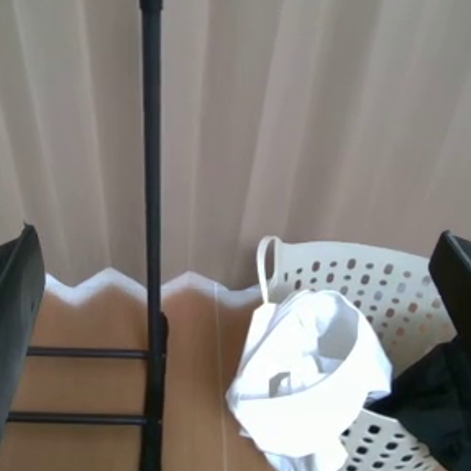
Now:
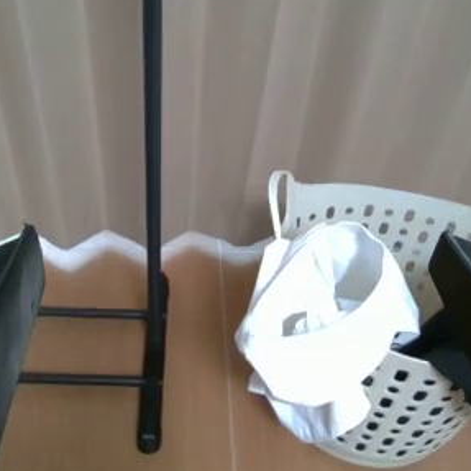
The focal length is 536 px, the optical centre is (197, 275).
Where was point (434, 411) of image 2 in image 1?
[405, 458]
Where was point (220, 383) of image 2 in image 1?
[215, 422]
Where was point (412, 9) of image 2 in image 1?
[390, 81]
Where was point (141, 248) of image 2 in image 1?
[142, 287]
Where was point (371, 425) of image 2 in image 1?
[350, 468]
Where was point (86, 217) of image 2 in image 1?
[90, 252]
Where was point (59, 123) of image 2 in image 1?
[66, 180]
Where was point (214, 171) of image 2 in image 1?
[209, 219]
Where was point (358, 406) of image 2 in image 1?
[336, 457]
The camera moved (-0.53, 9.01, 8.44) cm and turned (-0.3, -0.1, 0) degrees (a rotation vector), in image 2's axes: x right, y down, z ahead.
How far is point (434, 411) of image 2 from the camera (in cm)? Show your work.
In image 1: (405, 458)
Lens distortion: small
With the camera's turn undone = (405, 458) rotated by (0.3, 0.1, 0) degrees = (406, 455)
Disparity in y = 455 - 411 = 44 px
Pixels from centre = 455 - 275 = 180 px
Depth = (focal length · move down - pixels from centre · move ahead) / disparity = (536 · 9.01 - 180 · 8.44) / 44 = (4829.36 - 1519.2) / 44 = 3310.16 / 44 = 75.2 cm
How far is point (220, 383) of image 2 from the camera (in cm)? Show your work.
In image 1: (215, 422)
Lens distortion: small
With the camera's turn undone = (215, 422) rotated by (0.3, 0.1, 0) degrees = (216, 419)
Disparity in y = 419 - 383 = 36 px
Pixels from centre = 419 - 275 = 144 px
Depth = (focal length · move down - pixels from centre · move ahead) / disparity = (536 · 9.01 - 144 · 8.44) / 36 = (4829.36 - 1215.36) / 36 = 3614 / 36 = 100.4 cm
